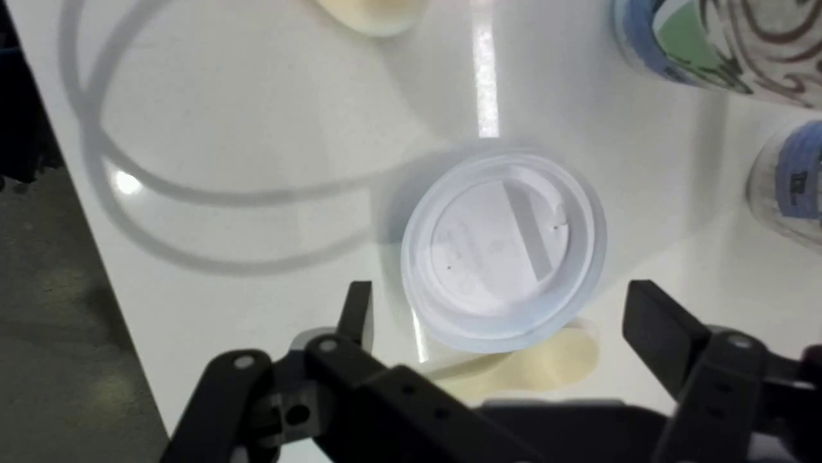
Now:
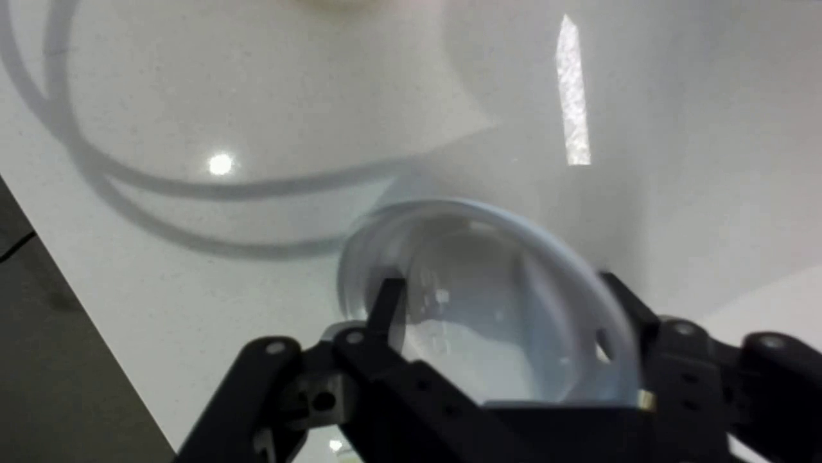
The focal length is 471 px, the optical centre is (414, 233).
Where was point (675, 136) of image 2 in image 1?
[580, 161]
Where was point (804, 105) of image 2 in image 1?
[658, 150]
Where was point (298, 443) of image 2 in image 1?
on the gripper
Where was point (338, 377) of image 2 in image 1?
on the gripper
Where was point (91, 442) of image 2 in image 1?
out of view
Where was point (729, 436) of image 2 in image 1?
on the gripper
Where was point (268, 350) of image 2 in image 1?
on the gripper
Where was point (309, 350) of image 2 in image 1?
on the gripper
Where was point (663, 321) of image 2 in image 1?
on the gripper
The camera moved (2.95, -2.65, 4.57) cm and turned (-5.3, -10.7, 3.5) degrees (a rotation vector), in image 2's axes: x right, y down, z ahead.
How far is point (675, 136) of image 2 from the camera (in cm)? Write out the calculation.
In image 1: (580, 161)
Lens distortion: small
Corrected for the turn = (580, 161) rotated by (5.3, 10.7, -3.5) degrees = (685, 93)
Parallax in y = 93 − 136 = -43 px
Pixels from centre = 93 − 233 = -140 px
Depth = (focal length × move down − pixels from centre × move ahead) / parallax = (471 × (-2.65) − (-140) × 4.57) / (-43) = (-1248.15 − (-639.8)) / (-43) = -608.35 / (-43) = 14.1 cm
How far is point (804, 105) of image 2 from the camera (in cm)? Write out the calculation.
In image 1: (658, 150)
Lens distortion: small
Corrected for the turn = (658, 150) rotated by (5.3, 10.7, -3.5) degrees = (783, 70)
Parallax in y = 70 − 105 = -35 px
Pixels from centre = 70 − 233 = -163 px
Depth = (focal length × move down − pixels from centre × move ahead) / parallax = (471 × (-2.65) − (-163) × 4.57) / (-35) = (-1248.15 − (-744.91)) / (-35) = -503.24 / (-35) = 14.4 cm
